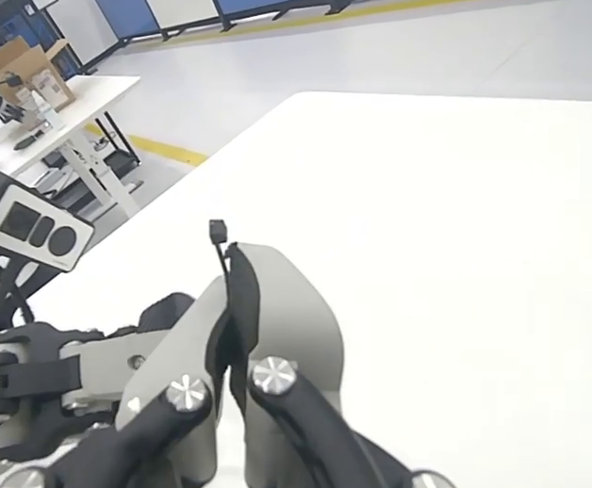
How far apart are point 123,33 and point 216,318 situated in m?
5.529

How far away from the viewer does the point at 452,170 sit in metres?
0.442

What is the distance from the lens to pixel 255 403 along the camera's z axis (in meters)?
0.083

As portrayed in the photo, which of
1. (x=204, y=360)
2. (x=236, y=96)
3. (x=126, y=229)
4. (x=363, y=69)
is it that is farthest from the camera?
(x=236, y=96)

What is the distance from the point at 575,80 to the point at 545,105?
1415mm

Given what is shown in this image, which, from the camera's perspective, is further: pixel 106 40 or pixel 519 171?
pixel 106 40

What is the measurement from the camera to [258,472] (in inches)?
3.50

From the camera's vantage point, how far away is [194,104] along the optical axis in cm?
289.6

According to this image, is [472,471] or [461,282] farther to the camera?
[461,282]

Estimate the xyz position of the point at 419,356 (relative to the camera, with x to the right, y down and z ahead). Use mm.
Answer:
(89, 84, 308)

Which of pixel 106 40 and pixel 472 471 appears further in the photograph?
pixel 106 40

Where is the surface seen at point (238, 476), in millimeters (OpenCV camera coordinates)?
(-43, 168, 286)

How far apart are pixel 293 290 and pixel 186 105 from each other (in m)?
3.121

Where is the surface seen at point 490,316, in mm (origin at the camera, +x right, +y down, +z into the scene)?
(140, 54, 313)

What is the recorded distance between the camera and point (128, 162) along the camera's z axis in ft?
8.190

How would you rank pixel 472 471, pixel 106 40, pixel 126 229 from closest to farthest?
pixel 472 471 → pixel 126 229 → pixel 106 40

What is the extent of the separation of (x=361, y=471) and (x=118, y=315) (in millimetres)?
467

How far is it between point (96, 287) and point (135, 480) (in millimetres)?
524

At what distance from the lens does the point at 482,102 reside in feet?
1.673

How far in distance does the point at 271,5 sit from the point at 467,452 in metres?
3.773

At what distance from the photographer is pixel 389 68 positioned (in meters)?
2.188

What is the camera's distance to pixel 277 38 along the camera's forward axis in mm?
3127

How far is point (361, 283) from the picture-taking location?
0.380 meters
